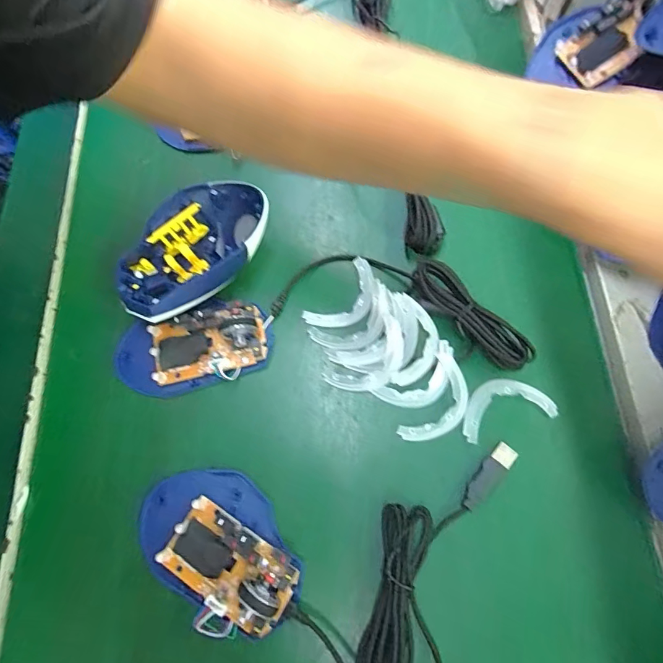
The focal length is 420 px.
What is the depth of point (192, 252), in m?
0.293
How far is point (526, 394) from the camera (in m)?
0.279
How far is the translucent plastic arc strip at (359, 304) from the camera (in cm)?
31.2
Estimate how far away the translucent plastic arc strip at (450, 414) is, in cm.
28.0
